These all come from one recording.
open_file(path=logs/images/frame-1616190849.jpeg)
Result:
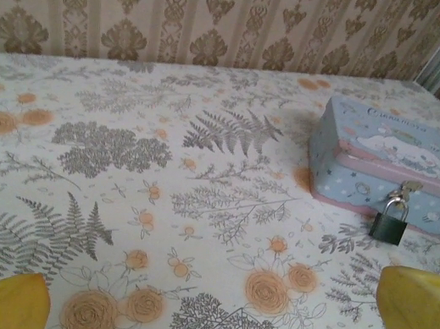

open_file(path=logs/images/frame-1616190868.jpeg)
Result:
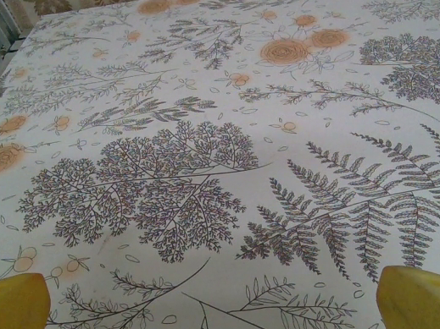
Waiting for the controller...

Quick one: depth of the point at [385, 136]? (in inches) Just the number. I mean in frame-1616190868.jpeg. 8
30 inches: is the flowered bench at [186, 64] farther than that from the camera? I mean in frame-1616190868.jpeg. no
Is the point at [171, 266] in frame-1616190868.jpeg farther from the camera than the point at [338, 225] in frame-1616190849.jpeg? no
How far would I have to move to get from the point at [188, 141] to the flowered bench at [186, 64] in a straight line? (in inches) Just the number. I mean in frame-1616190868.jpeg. 4
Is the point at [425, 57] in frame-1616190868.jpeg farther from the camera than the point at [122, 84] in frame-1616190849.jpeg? no
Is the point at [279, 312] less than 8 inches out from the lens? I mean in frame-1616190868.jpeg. yes
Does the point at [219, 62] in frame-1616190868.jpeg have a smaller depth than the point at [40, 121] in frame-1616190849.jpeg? yes
